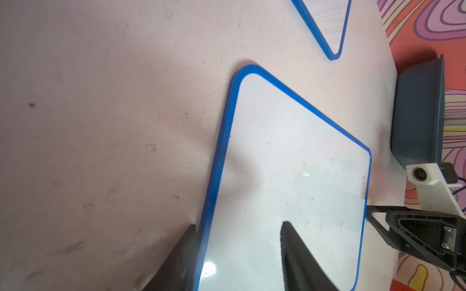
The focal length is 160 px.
Aligning the TCP with the blue-rimmed board at (324, 14) requires a shift to the right.
Aligning the TCP with the whiteboard at (292, 167) requires a shift to the right.
Measured along the approach axis, the fingertips are short of the whiteboard at (292, 167) by 64 millimeters.
The along-axis distance from the fingertips to the blue-rimmed board at (324, 14) works out to 156 millimeters.
